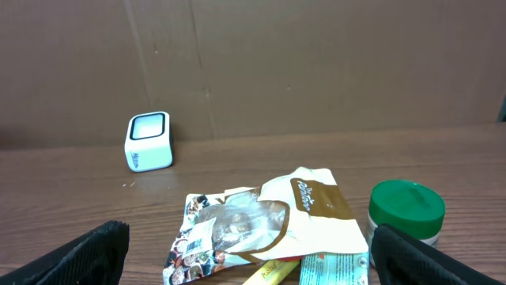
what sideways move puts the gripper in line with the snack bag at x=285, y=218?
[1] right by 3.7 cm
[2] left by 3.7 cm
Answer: 1
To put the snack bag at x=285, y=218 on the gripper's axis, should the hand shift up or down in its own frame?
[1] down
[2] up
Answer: 1
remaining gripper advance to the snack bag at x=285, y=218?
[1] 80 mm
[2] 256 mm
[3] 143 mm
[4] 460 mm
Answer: 3
